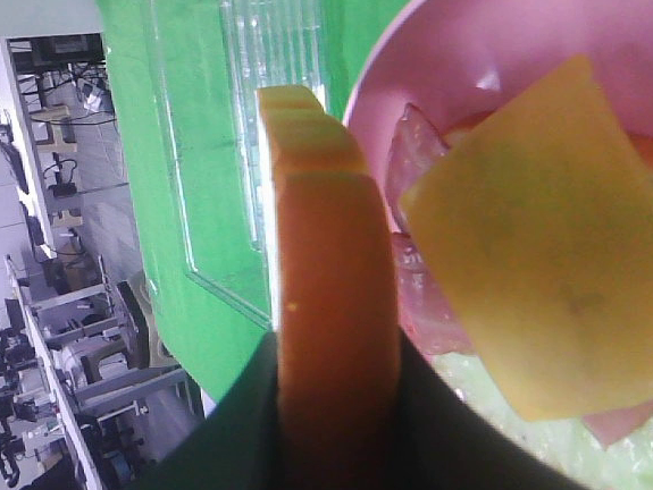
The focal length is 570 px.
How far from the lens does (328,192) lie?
8.6cm

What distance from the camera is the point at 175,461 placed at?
0.243 feet

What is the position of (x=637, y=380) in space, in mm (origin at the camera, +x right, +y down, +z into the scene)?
(82, 36, 154)

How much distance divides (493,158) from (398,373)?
0.334ft

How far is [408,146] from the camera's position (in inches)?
8.76

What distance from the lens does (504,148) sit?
0.170 m

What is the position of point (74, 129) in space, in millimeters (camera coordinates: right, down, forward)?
(-2024, -927, 4542)

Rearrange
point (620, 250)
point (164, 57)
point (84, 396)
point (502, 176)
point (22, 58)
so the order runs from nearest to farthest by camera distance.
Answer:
point (620, 250), point (502, 176), point (164, 57), point (22, 58), point (84, 396)

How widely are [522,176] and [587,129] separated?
0.022 metres

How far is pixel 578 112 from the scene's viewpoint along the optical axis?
0.498ft

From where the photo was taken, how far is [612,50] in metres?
0.162

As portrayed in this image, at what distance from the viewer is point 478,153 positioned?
0.585ft

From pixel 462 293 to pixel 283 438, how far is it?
0.417ft

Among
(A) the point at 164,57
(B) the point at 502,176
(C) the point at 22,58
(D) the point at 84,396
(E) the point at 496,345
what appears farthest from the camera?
(D) the point at 84,396

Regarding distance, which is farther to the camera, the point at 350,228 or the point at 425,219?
the point at 425,219

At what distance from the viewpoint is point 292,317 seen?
0.082m

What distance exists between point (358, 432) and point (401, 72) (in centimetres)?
16.1

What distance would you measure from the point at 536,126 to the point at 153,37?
29.6 centimetres

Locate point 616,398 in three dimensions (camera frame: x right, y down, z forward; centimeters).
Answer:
(8.0, 4.3, 16.2)

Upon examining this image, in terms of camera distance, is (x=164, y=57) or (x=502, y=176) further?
(x=164, y=57)

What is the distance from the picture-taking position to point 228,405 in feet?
0.288

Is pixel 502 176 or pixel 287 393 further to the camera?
pixel 502 176

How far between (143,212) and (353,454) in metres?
0.617
